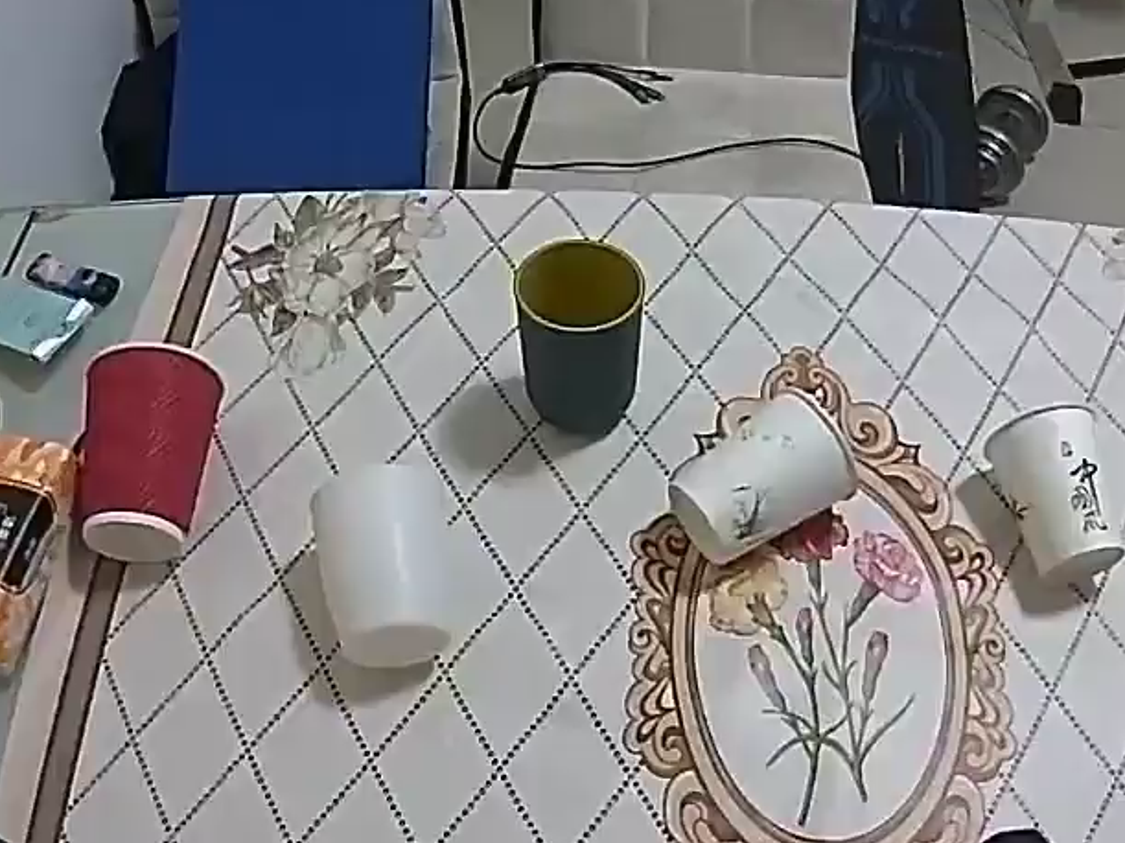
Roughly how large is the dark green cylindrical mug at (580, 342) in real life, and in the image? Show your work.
True size ≈ 11.6 cm
Opposite edges: (580, 240), (580, 433)
Size in the image = 433 - 240 = 193 px
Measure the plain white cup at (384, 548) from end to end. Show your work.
True size ≈ 10.8 cm
Opposite edges: (379, 465), (393, 667)
Size in the image = √((393 - 379)² + (667 - 465)²) = 202 px
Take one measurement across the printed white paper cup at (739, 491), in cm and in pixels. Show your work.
True size ≈ 9.9 cm
Opposite edges: (684, 527), (834, 431)
Size in the image = √((834 - 684)² + (527 - 431)²) = 178 px
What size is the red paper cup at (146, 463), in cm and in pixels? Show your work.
True size ≈ 13.4 cm
Opposite edges: (137, 561), (159, 343)
Size in the image = √((159 - 137)² + (561 - 343)²) = 219 px
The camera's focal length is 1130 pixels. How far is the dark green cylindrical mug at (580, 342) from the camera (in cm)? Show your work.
Distance from the camera = focal length × true size / size in the image = 1130 × 11.6 / 193 = 67.9 cm
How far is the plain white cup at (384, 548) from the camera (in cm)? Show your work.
Distance from the camera = focal length × true size / size in the image = 1130 × 10.8 / 202 = 60.4 cm
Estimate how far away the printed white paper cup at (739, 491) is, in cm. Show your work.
Distance from the camera = focal length × true size / size in the image = 1130 × 9.9 / 178 = 62.8 cm
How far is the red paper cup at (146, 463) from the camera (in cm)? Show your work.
Distance from the camera = focal length × true size / size in the image = 1130 × 13.4 / 219 = 69.1 cm
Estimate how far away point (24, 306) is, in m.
0.786
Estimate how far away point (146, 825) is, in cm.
57.9
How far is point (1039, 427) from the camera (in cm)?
59.6
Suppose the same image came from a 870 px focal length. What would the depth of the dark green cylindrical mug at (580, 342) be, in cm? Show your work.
Distance from the camera = focal length × true size / size in the image = 870 × 11.6 / 193 = 52.3 cm
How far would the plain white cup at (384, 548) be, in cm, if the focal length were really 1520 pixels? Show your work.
Distance from the camera = focal length × true size / size in the image = 1520 × 10.8 / 202 = 81.3 cm
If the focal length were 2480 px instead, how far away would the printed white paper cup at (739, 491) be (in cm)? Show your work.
Distance from the camera = focal length × true size / size in the image = 2480 × 9.9 / 178 = 137.9 cm
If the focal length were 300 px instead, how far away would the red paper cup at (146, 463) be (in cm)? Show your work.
Distance from the camera = focal length × true size / size in the image = 300 × 13.4 / 219 = 18.4 cm
